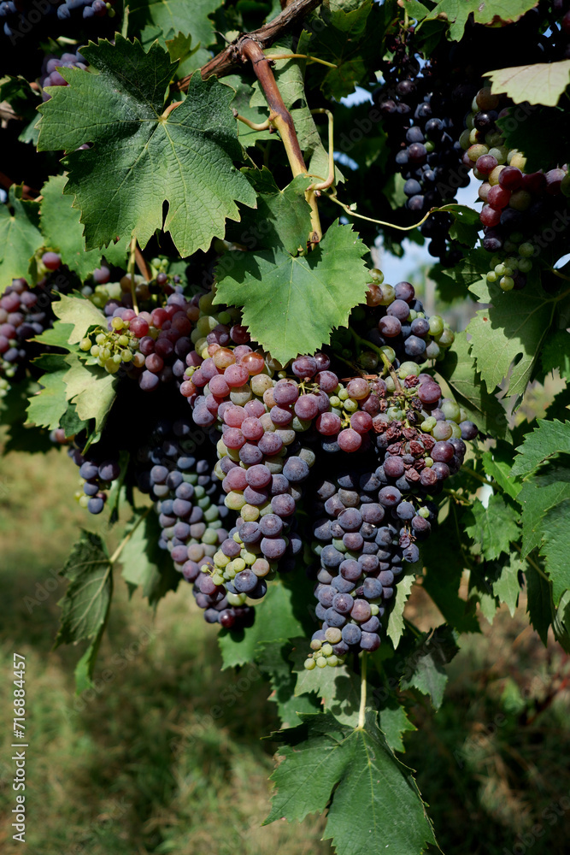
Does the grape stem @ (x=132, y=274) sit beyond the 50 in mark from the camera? no
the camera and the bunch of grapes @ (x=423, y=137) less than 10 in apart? no
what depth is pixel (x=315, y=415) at Somewhere near 16.4 in.
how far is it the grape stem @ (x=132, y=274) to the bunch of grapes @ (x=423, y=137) ~8.8 in
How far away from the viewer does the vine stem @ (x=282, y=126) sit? I'd estimate 17.6 in.
